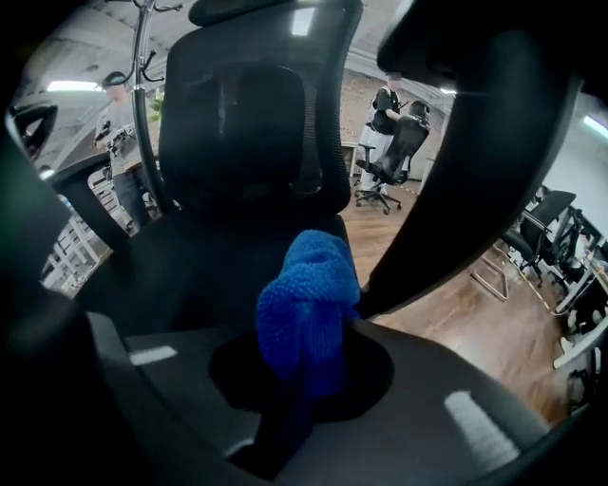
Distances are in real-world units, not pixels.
Question: Measure the spot at pixel <253, 155> to the spot at pixel <369, 219>, straight line.
Answer: 136.9 centimetres

Question: Is the spot at pixel <253, 155> or is the spot at pixel <369, 219> the farther one from the camera?
Answer: the spot at pixel <369, 219>

Question: which one is more distant the spot at pixel <178, 177> or the spot at pixel <405, 134>
Answer: the spot at pixel <405, 134>

Question: The spot at pixel <351, 123> is how far from the camera?
Answer: 207.1 centimetres

Question: What depth would a depth sensor at the camera report for the spot at pixel <226, 157>?
Answer: 23.6 centimetres

Question: distance from the spot at pixel <405, 134> to the spot at pixel <365, 113>?
Answer: 160.9 centimetres

